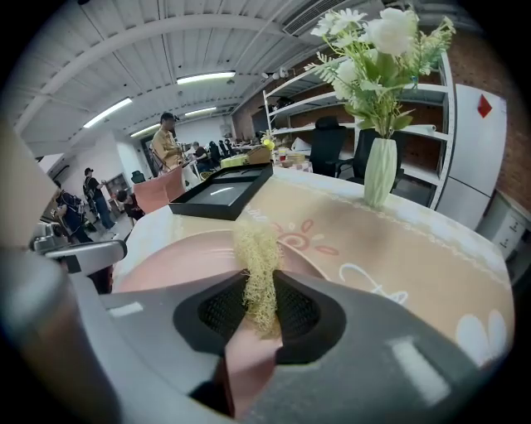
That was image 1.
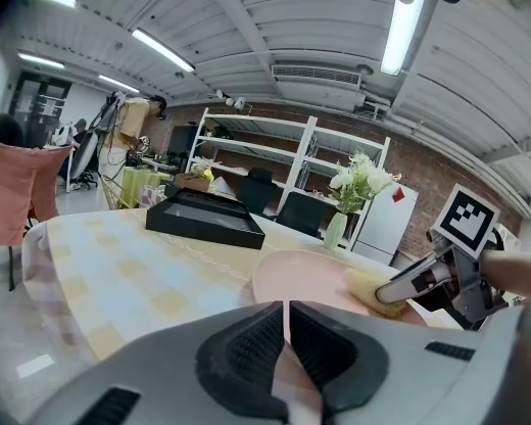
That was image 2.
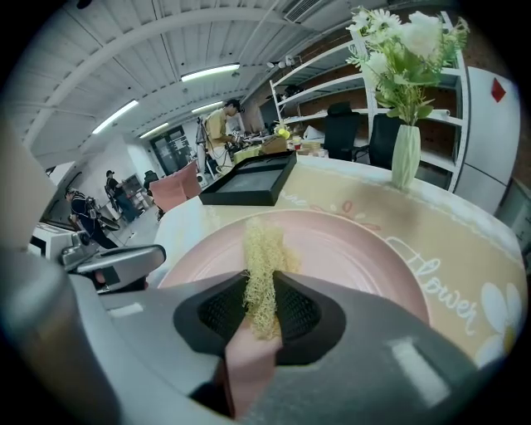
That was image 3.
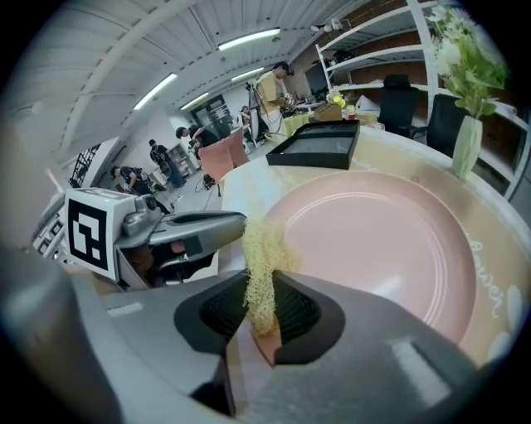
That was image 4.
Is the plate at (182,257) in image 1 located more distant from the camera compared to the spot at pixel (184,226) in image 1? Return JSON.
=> {"value": false}
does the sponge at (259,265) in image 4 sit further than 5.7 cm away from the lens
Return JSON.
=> {"value": true}
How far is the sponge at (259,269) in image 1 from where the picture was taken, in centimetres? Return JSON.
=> {"value_cm": 10.3}
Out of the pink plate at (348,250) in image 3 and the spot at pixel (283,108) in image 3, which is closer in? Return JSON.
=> {"value": "pink plate at (348,250) in image 3"}
